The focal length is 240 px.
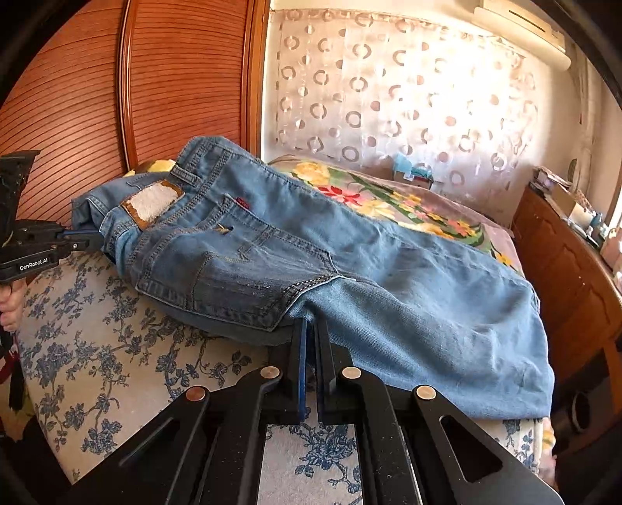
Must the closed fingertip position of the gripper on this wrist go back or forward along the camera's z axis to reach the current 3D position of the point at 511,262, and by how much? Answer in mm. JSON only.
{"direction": "forward", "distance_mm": 690}

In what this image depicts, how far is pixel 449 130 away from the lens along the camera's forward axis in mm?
1389

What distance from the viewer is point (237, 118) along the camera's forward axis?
1043mm

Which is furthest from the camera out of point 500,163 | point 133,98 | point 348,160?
point 348,160

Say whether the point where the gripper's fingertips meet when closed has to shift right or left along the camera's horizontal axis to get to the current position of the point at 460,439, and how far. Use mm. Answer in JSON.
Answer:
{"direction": "right", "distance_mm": 45}

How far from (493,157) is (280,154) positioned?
1.83 m

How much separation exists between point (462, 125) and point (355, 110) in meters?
0.84

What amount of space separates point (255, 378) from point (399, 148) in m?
1.99

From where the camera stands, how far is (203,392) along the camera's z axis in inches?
2.66

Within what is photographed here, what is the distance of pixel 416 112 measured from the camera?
1.43 meters

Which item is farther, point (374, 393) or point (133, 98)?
point (133, 98)

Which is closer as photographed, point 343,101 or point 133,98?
point 133,98

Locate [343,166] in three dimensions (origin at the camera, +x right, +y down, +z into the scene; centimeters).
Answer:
(29.8, -84.7, 192.4)

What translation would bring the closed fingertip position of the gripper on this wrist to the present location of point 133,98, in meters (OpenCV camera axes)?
(-0.570, -0.594, 0.377)

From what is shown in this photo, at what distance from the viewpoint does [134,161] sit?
0.63 meters

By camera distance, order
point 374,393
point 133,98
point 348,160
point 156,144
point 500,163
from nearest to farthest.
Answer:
point 374,393 < point 133,98 < point 156,144 < point 500,163 < point 348,160

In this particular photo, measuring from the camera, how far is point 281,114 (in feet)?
6.03

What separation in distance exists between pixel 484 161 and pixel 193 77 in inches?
75.16

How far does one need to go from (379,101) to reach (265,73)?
102.3cm

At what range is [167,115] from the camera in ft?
2.21

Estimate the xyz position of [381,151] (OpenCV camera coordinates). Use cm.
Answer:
(58.1, -91.8, 172.6)

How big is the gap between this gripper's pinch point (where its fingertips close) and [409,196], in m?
1.21

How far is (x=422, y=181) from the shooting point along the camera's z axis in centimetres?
154.9

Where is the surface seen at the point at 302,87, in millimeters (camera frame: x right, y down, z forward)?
(-42, -1488, 1626)

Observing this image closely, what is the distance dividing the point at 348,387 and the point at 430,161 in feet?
6.53

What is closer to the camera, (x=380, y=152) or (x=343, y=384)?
(x=343, y=384)

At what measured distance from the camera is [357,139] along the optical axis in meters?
1.75
